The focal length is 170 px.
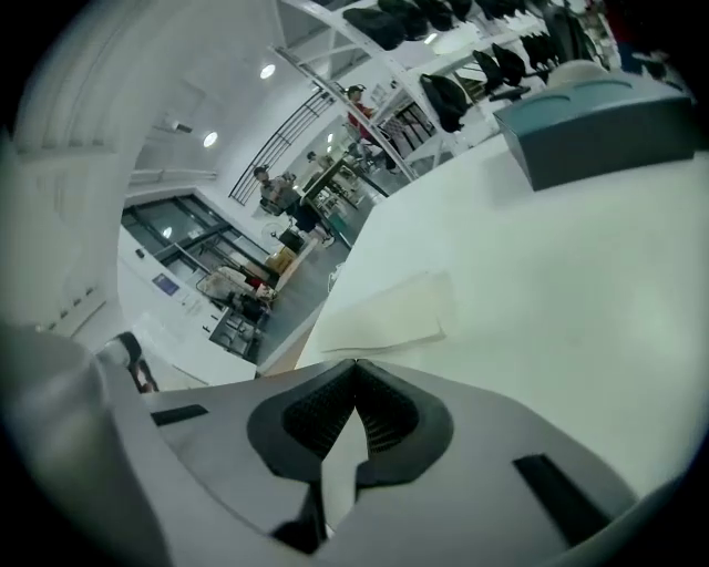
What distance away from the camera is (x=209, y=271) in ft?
10.315

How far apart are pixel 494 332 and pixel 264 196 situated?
278.8 centimetres

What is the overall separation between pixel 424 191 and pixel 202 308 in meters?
3.511

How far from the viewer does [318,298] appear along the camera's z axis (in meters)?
1.795

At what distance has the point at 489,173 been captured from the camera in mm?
196

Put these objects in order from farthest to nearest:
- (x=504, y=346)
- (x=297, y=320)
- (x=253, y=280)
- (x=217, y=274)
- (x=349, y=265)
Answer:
(x=253, y=280) > (x=217, y=274) > (x=297, y=320) > (x=349, y=265) > (x=504, y=346)

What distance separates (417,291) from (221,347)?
2.649 meters

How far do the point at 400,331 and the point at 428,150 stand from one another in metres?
1.140

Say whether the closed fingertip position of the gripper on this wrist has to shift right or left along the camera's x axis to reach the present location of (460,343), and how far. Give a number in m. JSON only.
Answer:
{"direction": "right", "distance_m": 0.093}

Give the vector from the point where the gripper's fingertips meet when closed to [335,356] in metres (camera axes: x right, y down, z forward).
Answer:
(-0.023, 0.057, 0.122)

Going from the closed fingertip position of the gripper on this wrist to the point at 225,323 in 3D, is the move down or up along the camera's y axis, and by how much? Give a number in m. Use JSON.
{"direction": "down", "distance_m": 0.686}

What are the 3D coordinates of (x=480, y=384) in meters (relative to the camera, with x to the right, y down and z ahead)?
(0.088, 0.074, 0.092)

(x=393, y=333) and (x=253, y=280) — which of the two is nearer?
(x=393, y=333)

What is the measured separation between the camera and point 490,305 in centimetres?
11.8

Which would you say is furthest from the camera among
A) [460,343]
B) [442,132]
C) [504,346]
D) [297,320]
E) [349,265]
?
[297,320]

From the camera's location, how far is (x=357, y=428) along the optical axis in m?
0.135

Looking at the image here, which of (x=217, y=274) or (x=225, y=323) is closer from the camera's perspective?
(x=225, y=323)

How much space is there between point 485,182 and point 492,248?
137 mm

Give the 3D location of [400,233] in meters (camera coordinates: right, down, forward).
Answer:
(0.081, -0.086, 0.297)

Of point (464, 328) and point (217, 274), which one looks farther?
point (217, 274)

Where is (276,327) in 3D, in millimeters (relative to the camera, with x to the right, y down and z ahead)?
(-1235, 735, 2411)

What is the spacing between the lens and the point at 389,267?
0.260 metres

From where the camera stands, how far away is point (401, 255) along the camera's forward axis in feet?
0.838

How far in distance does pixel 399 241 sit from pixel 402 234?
0.79 inches

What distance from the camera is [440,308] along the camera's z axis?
6.07 inches

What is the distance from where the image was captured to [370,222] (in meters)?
0.456

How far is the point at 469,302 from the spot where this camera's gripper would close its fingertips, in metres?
0.117
